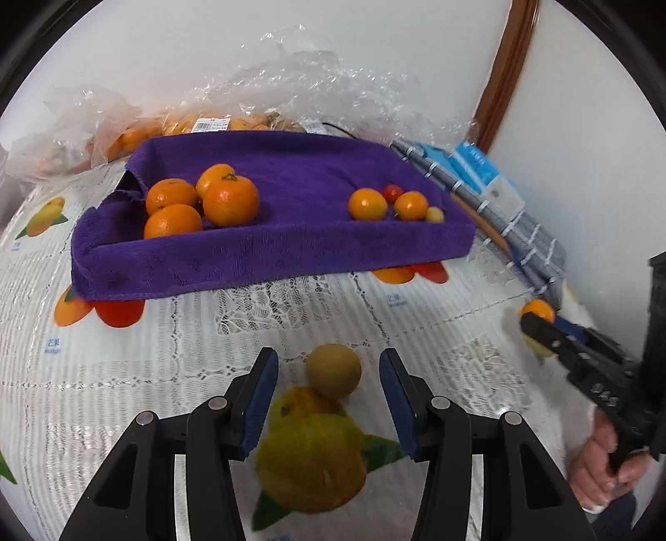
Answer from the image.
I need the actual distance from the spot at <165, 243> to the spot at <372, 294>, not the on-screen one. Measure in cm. 13.9
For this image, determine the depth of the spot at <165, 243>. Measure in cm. 11.6
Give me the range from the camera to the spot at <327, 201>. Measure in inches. 9.4
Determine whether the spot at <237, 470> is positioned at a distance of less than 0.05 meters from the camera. No.
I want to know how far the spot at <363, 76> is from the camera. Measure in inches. 14.4
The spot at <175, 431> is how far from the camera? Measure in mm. 63
